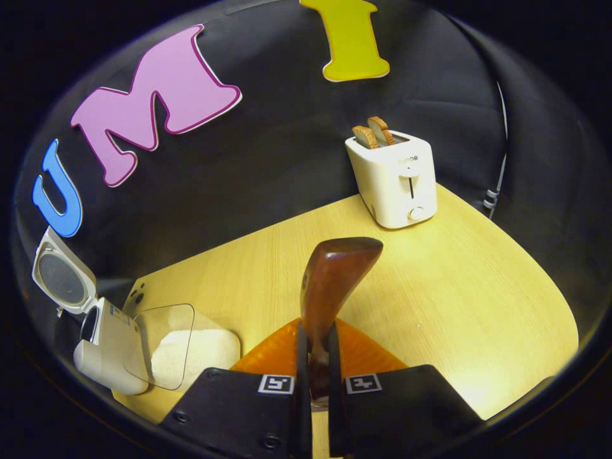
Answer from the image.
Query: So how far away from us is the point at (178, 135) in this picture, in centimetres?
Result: About 29.5 centimetres from the camera.
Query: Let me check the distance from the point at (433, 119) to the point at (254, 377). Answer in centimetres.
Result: Close to 56.3 centimetres.
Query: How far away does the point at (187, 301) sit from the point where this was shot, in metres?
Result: It's 0.426 metres away.
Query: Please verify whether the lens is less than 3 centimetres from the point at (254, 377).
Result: No
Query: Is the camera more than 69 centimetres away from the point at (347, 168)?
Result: No
